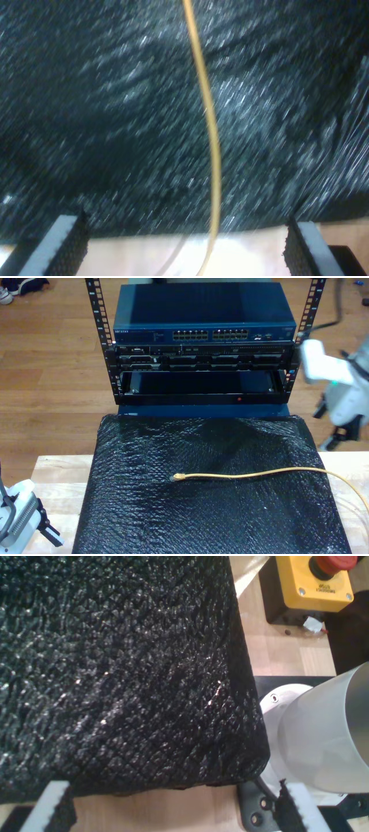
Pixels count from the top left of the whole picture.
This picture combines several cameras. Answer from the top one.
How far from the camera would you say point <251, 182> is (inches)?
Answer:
The camera is 12.3 inches from point <251, 182>.
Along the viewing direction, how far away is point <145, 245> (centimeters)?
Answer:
32.7 centimeters.
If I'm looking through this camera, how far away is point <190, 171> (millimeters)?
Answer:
Estimated at 311 millimeters.
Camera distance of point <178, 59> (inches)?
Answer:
About 11.8 inches.
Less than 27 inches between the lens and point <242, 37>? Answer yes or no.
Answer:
yes
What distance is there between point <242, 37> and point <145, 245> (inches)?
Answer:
8.1 inches
